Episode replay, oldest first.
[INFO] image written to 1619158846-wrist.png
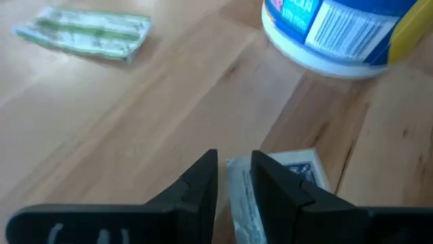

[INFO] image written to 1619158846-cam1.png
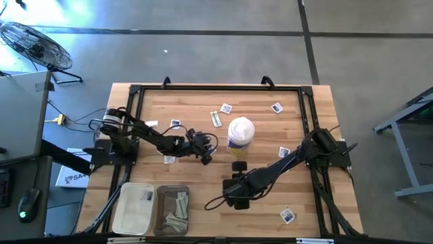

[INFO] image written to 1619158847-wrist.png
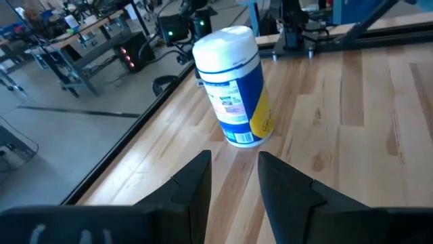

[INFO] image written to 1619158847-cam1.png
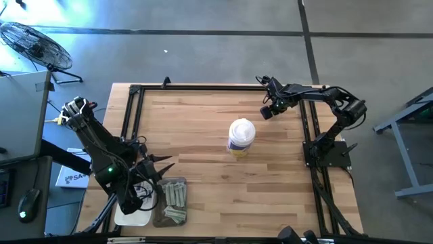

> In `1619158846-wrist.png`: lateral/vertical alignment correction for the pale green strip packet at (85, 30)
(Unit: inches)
Roughly 4.3 inches left and 2.6 inches up.
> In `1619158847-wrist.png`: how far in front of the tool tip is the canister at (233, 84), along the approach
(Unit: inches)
Approx. 10.2 inches.
